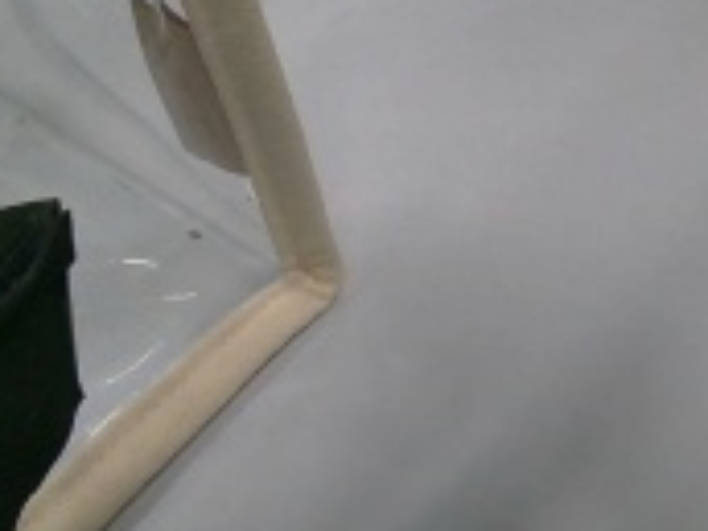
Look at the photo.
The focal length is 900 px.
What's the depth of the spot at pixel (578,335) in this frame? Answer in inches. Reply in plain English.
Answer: Its depth is about 6.4 in.
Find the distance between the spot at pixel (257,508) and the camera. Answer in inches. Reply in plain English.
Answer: Depth: 5.7 in.
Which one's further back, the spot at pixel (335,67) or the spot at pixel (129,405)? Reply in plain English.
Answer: The spot at pixel (335,67) is further.
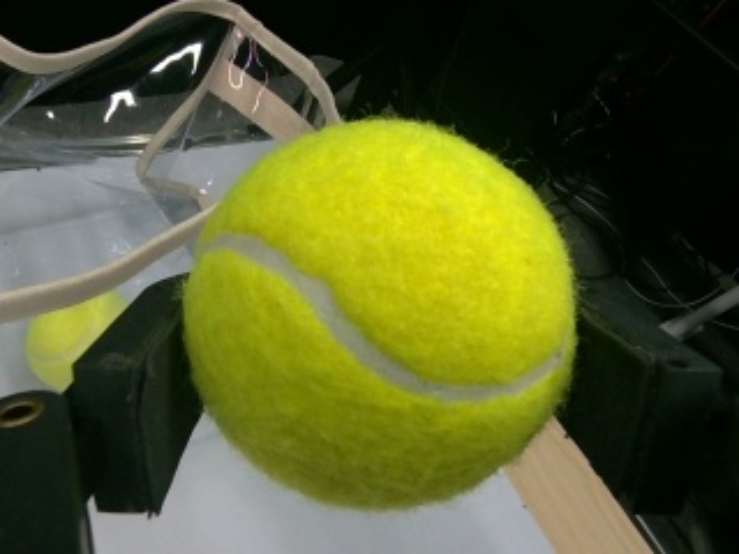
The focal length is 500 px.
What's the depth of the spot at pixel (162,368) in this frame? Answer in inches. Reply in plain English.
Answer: Its depth is about 2.8 in.
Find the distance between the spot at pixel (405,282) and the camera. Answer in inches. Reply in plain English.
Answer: Depth: 2.4 in.
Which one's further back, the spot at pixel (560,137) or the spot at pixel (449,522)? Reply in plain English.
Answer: The spot at pixel (560,137) is further.
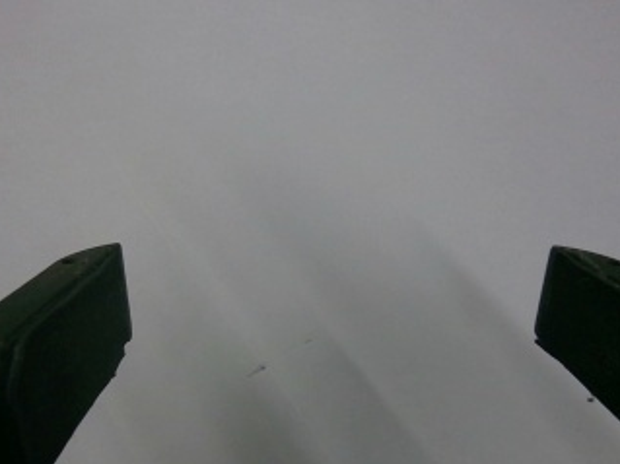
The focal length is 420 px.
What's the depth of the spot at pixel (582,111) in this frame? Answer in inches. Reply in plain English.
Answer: Its depth is about 8.4 in.
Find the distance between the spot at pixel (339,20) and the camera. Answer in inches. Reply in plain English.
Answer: Depth: 8.9 in.
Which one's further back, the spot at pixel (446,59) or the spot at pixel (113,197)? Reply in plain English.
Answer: The spot at pixel (446,59) is further.
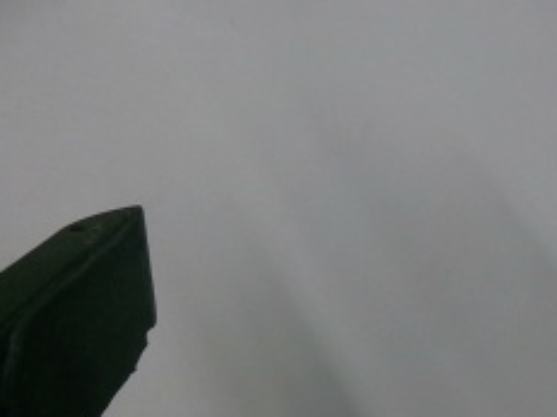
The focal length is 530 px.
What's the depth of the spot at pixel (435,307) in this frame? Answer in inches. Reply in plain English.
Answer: Its depth is about 7.3 in.
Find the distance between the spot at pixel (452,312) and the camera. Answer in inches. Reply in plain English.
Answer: Depth: 7.2 in.
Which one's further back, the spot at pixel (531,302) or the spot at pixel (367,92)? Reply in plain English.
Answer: The spot at pixel (367,92) is further.
